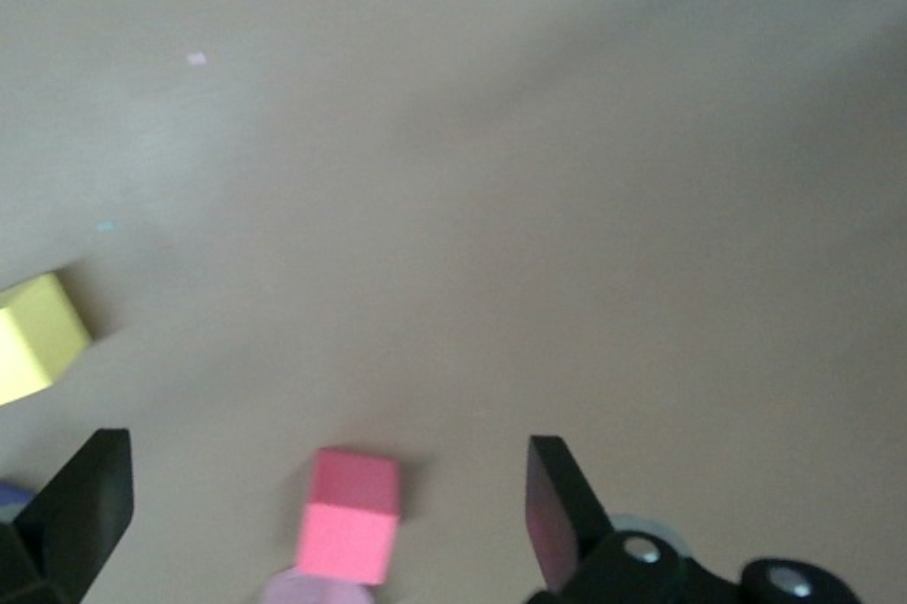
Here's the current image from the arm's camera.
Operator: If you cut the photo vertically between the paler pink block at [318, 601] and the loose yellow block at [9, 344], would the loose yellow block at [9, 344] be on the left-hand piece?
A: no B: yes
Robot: B
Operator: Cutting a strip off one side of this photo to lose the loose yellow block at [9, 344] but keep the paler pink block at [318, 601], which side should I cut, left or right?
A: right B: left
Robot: B
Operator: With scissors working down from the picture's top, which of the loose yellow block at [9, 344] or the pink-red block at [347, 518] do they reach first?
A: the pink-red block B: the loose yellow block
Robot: B
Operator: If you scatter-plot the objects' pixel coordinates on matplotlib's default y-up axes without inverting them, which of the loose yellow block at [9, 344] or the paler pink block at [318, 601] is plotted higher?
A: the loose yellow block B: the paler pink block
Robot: B
